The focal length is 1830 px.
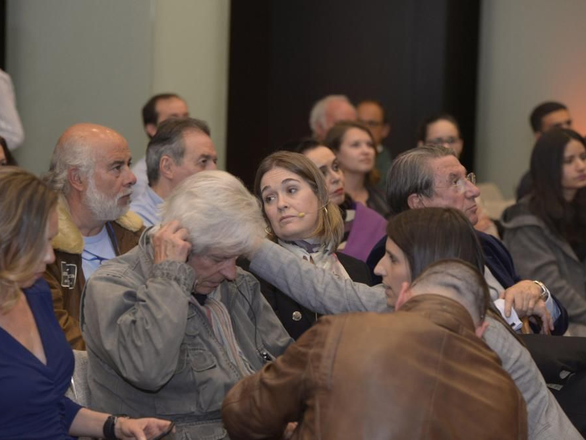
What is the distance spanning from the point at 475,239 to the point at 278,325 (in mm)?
1037

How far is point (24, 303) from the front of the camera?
4839mm

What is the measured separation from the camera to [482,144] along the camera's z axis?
16.9 meters

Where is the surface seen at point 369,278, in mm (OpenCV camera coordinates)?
(291, 221, 6990)

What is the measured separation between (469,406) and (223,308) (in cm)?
176

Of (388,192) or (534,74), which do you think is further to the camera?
(534,74)

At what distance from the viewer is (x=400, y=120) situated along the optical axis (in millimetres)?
17130

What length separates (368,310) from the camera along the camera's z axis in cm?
573

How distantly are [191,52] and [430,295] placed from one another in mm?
7875

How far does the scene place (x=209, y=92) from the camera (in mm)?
12188

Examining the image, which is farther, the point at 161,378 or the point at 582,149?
the point at 582,149

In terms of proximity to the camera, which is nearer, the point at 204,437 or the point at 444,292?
the point at 444,292

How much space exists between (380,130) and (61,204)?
7921mm

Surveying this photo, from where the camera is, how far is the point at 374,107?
15.1 metres

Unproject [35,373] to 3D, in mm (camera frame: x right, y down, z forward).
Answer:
(-640, 381, 4550)

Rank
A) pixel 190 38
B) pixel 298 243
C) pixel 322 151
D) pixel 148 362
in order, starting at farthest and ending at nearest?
1. pixel 190 38
2. pixel 322 151
3. pixel 298 243
4. pixel 148 362

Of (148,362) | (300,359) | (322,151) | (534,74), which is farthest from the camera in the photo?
(534,74)

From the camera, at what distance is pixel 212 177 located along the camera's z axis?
17.7ft

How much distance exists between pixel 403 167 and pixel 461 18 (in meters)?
10.0

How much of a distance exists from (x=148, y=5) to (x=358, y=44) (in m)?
5.91

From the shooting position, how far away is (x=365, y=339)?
384 cm

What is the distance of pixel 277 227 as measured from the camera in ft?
21.9

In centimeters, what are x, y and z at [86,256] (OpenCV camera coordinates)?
(-81, 14, 720)
